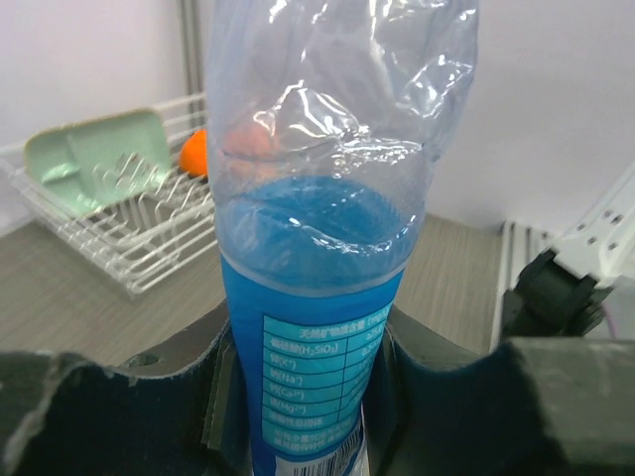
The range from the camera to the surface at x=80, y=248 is 561 mm.
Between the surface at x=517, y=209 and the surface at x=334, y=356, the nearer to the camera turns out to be the surface at x=334, y=356.
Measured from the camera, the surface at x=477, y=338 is 526 mm away.
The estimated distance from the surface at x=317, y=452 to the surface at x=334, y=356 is 30 mm.
